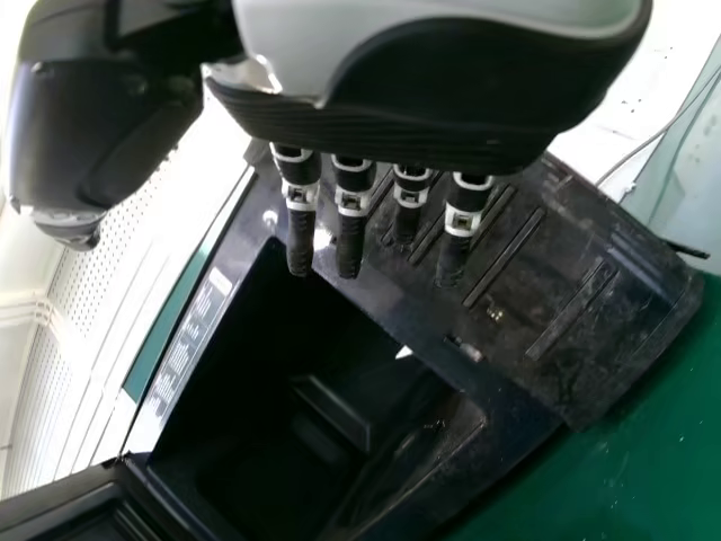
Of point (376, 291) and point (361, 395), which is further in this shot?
point (361, 395)

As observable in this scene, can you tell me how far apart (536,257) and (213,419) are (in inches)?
15.12

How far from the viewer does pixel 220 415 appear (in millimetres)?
432

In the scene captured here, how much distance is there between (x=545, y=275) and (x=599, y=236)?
0.04 m

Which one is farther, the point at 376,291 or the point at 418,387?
the point at 418,387

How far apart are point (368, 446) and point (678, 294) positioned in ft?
1.60

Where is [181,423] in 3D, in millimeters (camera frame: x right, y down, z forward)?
(-198, 150, 354)

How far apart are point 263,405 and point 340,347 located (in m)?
0.14

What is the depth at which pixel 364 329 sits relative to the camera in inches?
22.89

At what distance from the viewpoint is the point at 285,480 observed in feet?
1.54

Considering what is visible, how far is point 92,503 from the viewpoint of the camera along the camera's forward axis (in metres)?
0.28

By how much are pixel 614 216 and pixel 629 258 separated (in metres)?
0.02

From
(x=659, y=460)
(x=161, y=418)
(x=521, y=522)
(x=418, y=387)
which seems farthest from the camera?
(x=418, y=387)

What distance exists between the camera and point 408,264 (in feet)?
0.76

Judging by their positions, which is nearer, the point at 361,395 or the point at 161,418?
the point at 161,418

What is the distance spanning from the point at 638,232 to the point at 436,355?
139 mm

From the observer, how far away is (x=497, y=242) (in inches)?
8.50

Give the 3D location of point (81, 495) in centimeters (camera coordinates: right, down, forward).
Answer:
(-27.0, 20.2, 27.3)

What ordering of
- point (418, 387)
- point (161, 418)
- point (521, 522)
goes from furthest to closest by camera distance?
point (418, 387) → point (161, 418) → point (521, 522)

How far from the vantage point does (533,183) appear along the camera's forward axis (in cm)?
20.7

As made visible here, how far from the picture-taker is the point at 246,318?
323mm

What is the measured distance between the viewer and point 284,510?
1.411 feet

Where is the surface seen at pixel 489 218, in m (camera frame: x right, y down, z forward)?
(0.051, -0.024, 0.215)
